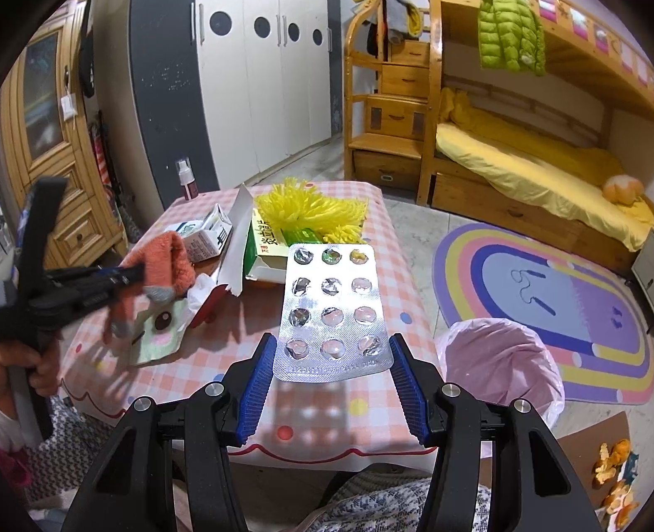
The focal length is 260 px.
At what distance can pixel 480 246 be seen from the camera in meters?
1.020

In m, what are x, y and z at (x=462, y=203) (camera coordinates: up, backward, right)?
(0.333, -1.178, 0.704)

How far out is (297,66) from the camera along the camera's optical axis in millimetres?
1521

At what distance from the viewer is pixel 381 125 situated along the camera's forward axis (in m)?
1.439

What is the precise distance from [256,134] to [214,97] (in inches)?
17.38

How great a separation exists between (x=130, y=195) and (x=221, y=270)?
1.319 metres

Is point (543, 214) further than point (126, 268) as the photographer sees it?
Yes

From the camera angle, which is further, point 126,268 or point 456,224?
point 456,224

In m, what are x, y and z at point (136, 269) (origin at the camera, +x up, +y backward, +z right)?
(-0.001, -0.195, -0.180)

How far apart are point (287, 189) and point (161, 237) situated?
13.5cm

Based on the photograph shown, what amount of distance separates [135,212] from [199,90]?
0.761 m

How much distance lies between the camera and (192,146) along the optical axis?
1062 mm

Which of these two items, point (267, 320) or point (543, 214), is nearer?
point (267, 320)

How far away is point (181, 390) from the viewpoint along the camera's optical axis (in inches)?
7.10

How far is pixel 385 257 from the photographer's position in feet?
1.041

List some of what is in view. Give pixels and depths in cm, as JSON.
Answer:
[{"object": "empty silver blister pack", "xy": [331, 314], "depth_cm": 13.5}, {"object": "green wrapper", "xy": [158, 335], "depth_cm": 22.1}, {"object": "pink bag", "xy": [499, 360], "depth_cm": 41.0}, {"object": "green medicine box", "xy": [266, 243], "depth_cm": 23.7}, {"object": "glove", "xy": [166, 260], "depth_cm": 21.4}]

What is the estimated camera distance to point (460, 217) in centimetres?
121.4

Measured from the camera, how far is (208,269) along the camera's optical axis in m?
0.279
